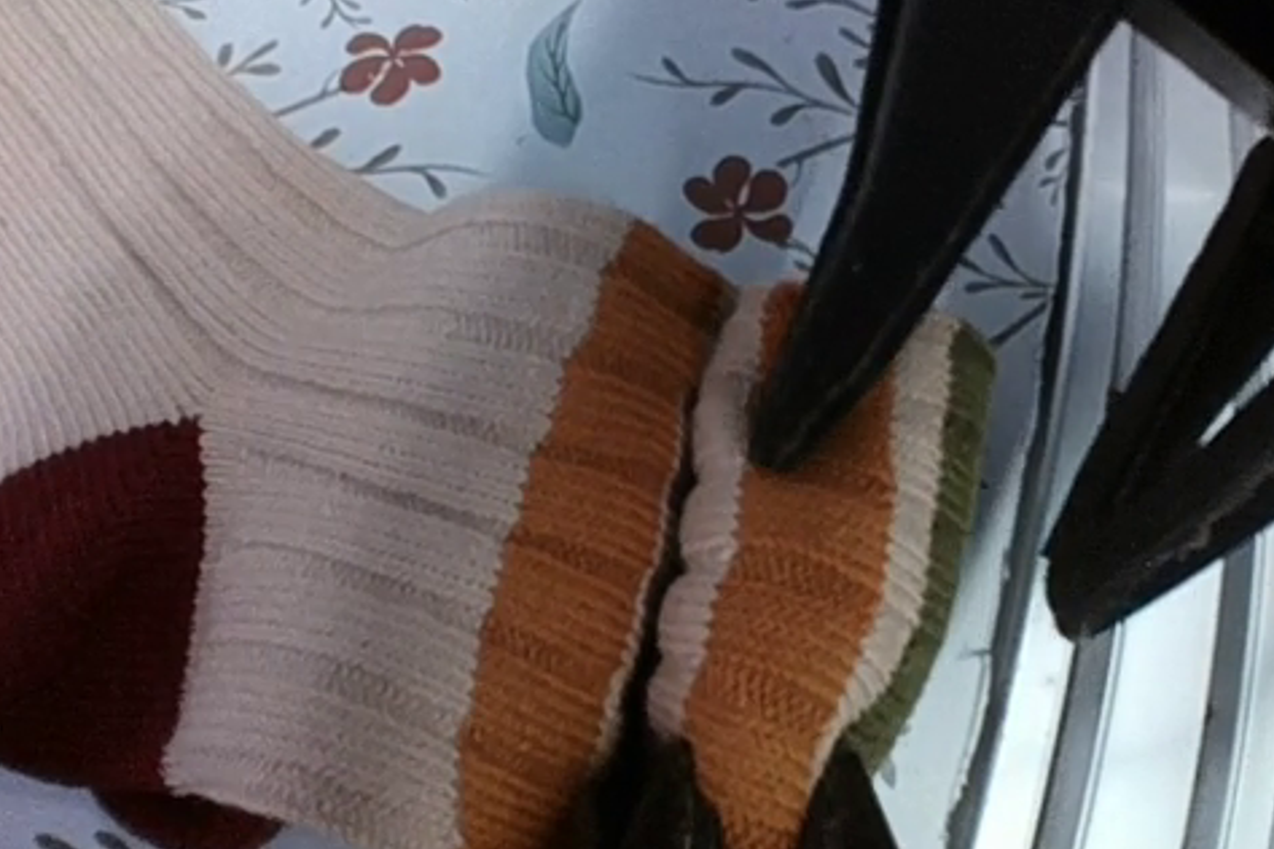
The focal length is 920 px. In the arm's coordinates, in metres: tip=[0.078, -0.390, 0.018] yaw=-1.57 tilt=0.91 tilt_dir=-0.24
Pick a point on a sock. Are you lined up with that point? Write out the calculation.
Sock: pixel (804, 613)
Spot straight below the gripper: (760, 789)
Offset right in the picture ≈ 0.000 m
Offset up in the picture ≈ 0.019 m
Picture right, in the arm's axes = (cos(yaw), sin(yaw)) = (cos(-1.57), sin(-1.57)) = (0.001, -1.000)
Picture up, in the arm's axes = (-sin(yaw), cos(yaw)) = (1.000, 0.001)
Move = offset right · picture right + offset up · picture up = 0.000 · (0.001, -1.000) + 0.019 · (1.000, 0.001) = (0.019, 0.000) m
Goal = tip + move = (0.078, -0.390) + (0.019, 0.000) = (0.097, -0.390) m
Length of the move = √(0.019² + 0.000²) = 0.019 m
Lined up (within 0.02 m)? 0.019 < 0.02, so yes
